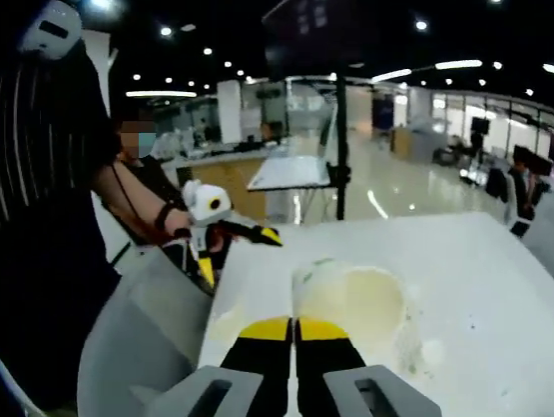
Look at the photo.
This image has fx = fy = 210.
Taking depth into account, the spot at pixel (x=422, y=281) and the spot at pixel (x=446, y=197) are 3.33 metres apart.
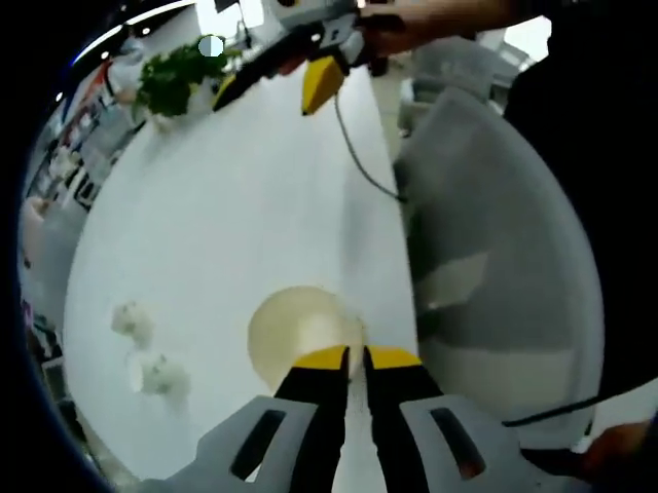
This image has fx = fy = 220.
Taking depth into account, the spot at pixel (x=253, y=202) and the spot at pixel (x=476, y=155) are 0.32 metres apart.
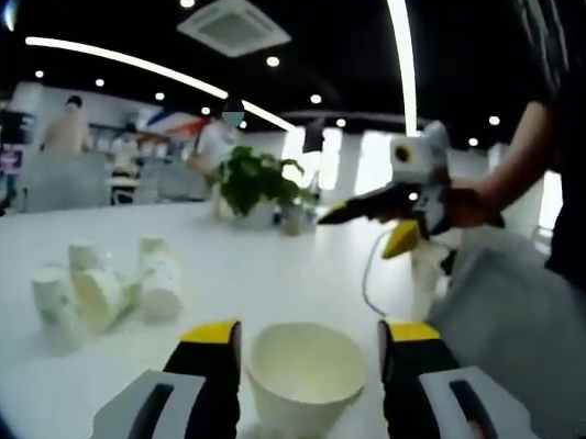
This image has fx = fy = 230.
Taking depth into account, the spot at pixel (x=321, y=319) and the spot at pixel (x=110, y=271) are 0.30 metres apart.
